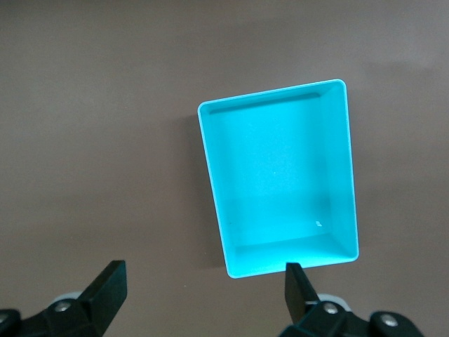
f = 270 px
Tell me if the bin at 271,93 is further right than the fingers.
yep
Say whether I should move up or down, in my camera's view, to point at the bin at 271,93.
up
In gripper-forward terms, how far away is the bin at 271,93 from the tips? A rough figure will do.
roughly 30 cm
